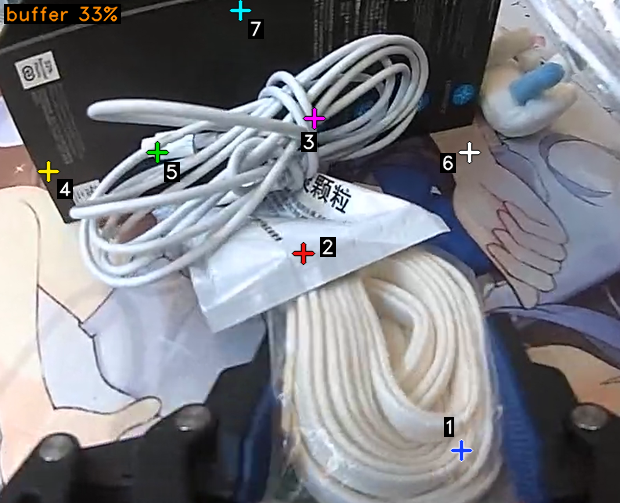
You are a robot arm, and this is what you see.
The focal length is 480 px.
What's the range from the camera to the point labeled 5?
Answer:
Around 132 mm.
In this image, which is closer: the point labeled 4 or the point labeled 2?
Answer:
The point labeled 2.
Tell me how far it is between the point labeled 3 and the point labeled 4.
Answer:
Around 96 mm.
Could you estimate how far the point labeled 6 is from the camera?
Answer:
Around 188 mm.
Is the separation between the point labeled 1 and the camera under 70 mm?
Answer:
No.
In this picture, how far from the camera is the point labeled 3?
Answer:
Around 128 mm.
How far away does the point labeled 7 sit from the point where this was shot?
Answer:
Around 130 mm.
